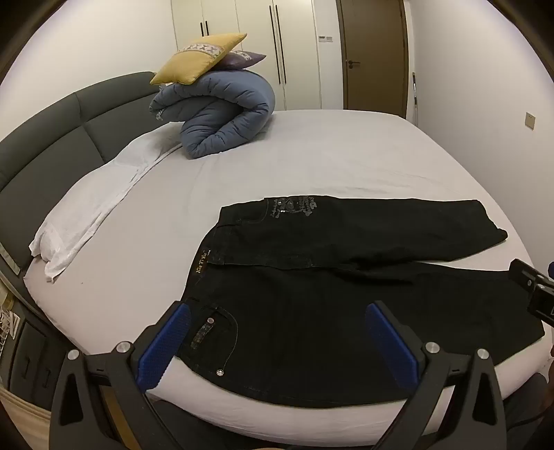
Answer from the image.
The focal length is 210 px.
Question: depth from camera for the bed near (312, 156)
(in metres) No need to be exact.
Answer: 0.64 meters

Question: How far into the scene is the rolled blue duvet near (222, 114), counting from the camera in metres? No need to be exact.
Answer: 0.77 meters

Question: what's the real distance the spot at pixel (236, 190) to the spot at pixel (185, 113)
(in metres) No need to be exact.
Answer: 0.57 meters

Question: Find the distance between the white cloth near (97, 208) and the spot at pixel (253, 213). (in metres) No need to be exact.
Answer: 0.66 meters

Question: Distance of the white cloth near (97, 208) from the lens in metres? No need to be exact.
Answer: 0.59 meters

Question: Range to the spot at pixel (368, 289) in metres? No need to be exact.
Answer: 0.28 meters

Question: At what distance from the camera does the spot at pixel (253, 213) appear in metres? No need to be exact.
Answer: 0.40 meters

